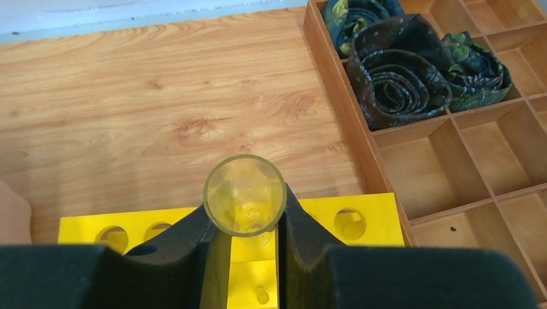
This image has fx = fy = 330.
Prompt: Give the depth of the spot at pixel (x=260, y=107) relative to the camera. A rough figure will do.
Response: Close to 36 cm.

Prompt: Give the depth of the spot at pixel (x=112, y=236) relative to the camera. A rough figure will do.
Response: Close to 20 cm.

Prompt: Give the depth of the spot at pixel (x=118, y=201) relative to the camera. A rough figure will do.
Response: Close to 31 cm.

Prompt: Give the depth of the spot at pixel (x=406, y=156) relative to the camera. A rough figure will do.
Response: Close to 34 cm.

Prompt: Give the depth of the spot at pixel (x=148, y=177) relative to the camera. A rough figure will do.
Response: Close to 32 cm.

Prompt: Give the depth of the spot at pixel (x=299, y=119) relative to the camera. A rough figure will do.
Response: Close to 36 cm.

